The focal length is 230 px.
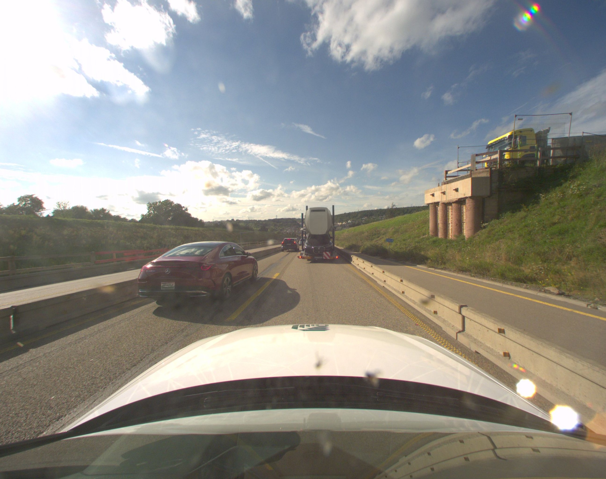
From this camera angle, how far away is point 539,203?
1313cm

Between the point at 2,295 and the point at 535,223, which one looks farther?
the point at 535,223

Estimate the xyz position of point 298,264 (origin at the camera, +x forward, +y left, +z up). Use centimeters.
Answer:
(1352, 49, -154)

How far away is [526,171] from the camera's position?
14477 millimetres

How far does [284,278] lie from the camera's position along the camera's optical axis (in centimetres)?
859

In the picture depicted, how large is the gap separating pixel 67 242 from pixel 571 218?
6420 cm

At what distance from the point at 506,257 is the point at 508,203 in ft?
24.0

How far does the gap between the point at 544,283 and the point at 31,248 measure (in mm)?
57709

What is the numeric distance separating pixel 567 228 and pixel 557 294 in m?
6.71

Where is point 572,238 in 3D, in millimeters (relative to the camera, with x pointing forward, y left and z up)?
(9187, -10766, -2)

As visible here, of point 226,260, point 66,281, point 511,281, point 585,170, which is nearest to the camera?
point 226,260

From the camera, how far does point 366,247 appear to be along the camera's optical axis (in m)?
22.0

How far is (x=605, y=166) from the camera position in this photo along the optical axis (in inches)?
469

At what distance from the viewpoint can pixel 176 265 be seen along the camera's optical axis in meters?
4.33

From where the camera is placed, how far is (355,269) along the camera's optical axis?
1091 centimetres

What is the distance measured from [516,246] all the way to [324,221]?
979 cm

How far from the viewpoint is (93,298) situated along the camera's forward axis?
4.69 meters

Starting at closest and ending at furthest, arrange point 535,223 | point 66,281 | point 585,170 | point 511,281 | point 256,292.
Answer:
point 256,292 < point 511,281 < point 66,281 < point 535,223 < point 585,170

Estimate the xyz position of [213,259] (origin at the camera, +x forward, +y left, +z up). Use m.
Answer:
(5.39, 2.22, -0.50)

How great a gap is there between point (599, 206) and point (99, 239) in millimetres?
69126

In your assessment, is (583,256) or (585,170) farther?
(585,170)

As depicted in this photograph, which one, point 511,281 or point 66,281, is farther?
point 66,281

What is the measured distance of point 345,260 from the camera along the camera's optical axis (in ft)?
50.7
